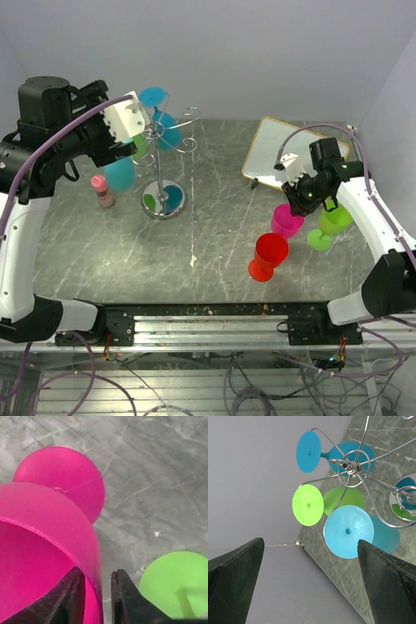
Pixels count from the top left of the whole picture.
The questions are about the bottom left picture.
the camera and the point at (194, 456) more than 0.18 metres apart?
Yes.
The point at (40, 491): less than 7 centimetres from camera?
No.
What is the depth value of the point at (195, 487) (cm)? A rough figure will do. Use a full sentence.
Seen from the camera, the point at (195, 487) lies at a depth of 27 centimetres.
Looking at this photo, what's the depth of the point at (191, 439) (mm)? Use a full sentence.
The point at (191, 439) lies at roughly 258 millimetres from the camera.
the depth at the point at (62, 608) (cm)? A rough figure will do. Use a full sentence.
The estimated depth of the point at (62, 608) from the camera is 9 centimetres.
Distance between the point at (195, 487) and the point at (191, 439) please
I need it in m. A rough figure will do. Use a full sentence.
The point at (195, 487) and the point at (191, 439) sit about 0.04 metres from each other.
